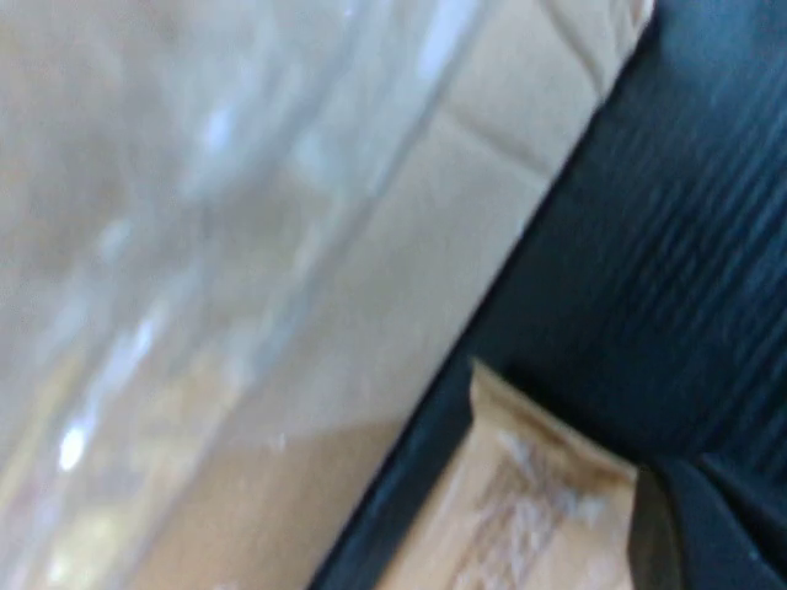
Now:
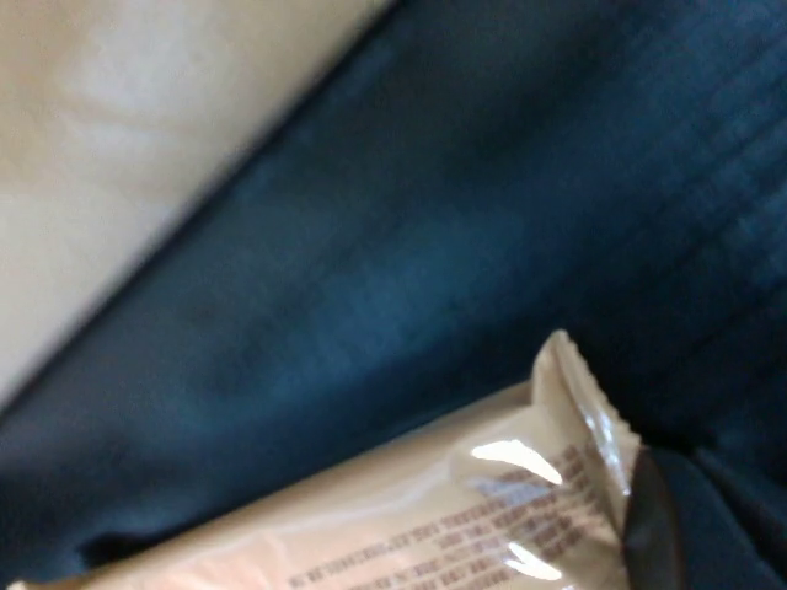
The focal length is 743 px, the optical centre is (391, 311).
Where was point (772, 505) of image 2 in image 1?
on the gripper
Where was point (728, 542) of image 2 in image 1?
on the gripper
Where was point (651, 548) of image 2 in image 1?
on the gripper
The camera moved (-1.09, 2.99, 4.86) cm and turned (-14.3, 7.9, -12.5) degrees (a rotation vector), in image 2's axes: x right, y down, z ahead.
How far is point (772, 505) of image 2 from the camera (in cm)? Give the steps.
Same point in image 1: it moves with the camera, so can't triangulate
Estimated depth ≈ 9.7 cm
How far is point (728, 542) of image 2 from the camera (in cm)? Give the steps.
Same point in image 1: it moves with the camera, so can't triangulate
Estimated depth ≈ 8.8 cm
